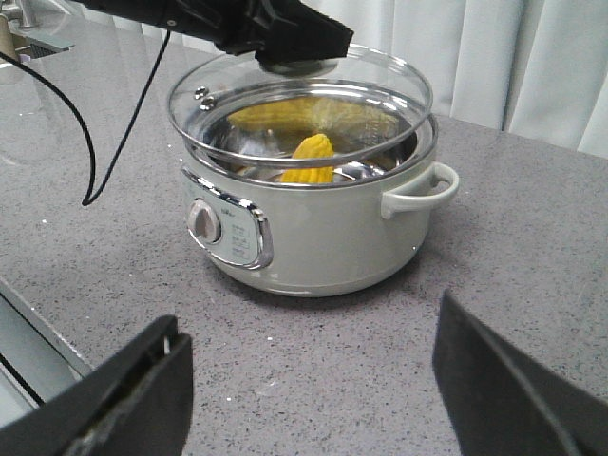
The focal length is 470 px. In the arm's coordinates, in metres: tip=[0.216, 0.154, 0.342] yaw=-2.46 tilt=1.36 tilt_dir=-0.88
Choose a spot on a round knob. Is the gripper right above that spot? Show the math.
Round knob: pixel (203, 222)
Spot straight below the gripper: below the picture
Error right in the picture ~ -0.093 m
Error up in the picture ~ 0.256 m
Picture right, in the arm's axes = (cos(yaw), sin(yaw)) = (cos(-2.46), sin(-2.46)) = (-0.777, -0.630)
Picture up, in the arm's axes = (-sin(yaw), cos(yaw)) = (0.630, -0.777)
Move = error right * picture right + error up * picture up = -0.093 * (-0.777, -0.630) + 0.256 * (0.630, -0.777) = (0.234, -0.140) m
New position = tip + move = (0.216, 0.154) + (0.234, -0.140) = (0.450, 0.014) m
Distance to move = sqrt(0.234**2 + (-0.140)**2) = 0.273 m
Lined up (within 0.02 m)? 0.273 >= 0.02, so no
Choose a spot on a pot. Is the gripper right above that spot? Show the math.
Pot: pixel (328, 237)
Spot straight below the gripper: below the picture
Error right in the picture ~ 0.013 m
Error up in the picture ~ 0.225 m
Picture right, in the arm's axes = (cos(yaw), sin(yaw)) = (cos(-2.46), sin(-2.46)) = (-0.777, -0.630)
Picture up, in the arm's axes = (-sin(yaw), cos(yaw)) = (0.630, -0.777)
Move = error right * picture right + error up * picture up = 0.013 * (-0.777, -0.630) + 0.225 * (0.630, -0.777) = (0.132, -0.183) m
New position = tip + move = (0.216, 0.154) + (0.132, -0.183) = (0.348, -0.029) m
Distance to move = sqrt(0.132**2 + (-0.183)**2) = 0.226 m
Lined up (within 0.02 m)? 0.226 >= 0.02, so no
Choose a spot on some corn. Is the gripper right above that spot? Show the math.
Corn: pixel (315, 146)
Spot straight below the gripper: below the picture
Error right in the picture ~ 0.006 m
Error up in the picture ~ 0.338 m
Picture right, in the arm's axes = (cos(yaw), sin(yaw)) = (cos(-2.46), sin(-2.46)) = (-0.777, -0.630)
Picture up, in the arm's axes = (-sin(yaw), cos(yaw)) = (0.630, -0.777)
Move = error right * picture right + error up * picture up = 0.006 * (-0.777, -0.630) + 0.338 * (0.630, -0.777) = (0.208, -0.266) m
New position = tip + move = (0.216, 0.154) + (0.208, -0.266) = (0.424, -0.112) m
Distance to move = sqrt(0.208**2 + (-0.266)**2) = 0.338 m
Lined up (within 0.02 m)? 0.338 >= 0.02, so no
